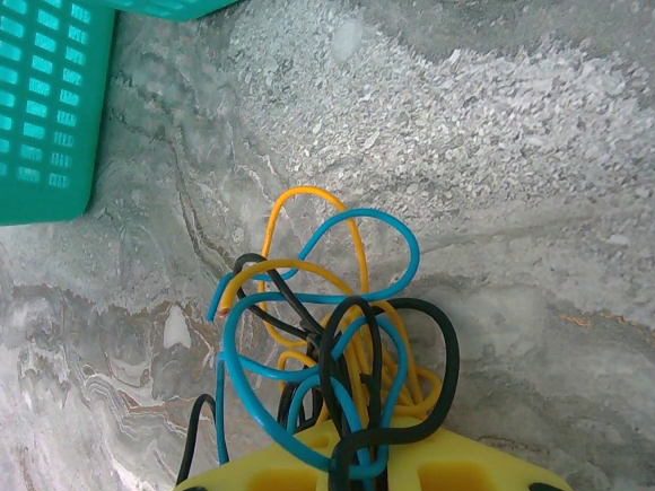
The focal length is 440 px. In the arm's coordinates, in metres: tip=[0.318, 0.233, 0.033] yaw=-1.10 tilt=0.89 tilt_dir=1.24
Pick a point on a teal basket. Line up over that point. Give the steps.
Teal basket: pixel (53, 40)
Spot straight below the gripper: (367, 438)
Gap right in the picture ≈ -0.173 m
Gap up in the picture ≈ 0.167 m
Picture right, in the arm's axes = (cos(yaw), sin(yaw)) = (cos(-1.10), sin(-1.10)) = (0.454, -0.891)
Picture up, in the arm's axes = (-sin(yaw), cos(yaw)) = (0.891, 0.454)
Move = gap right × picture right + gap up × picture up = -0.173 × (0.454, -0.891) + 0.167 × (0.891, 0.454) = (0.070, 0.230) m
New position = tip + move = (0.318, 0.233) + (0.070, 0.230) = (0.388, 0.463) m
Distance to move = √(0.070² + 0.230²) = 0.240 m
Already lined up (within 0.02 m)? 0.240 ≥ 0.02, so no
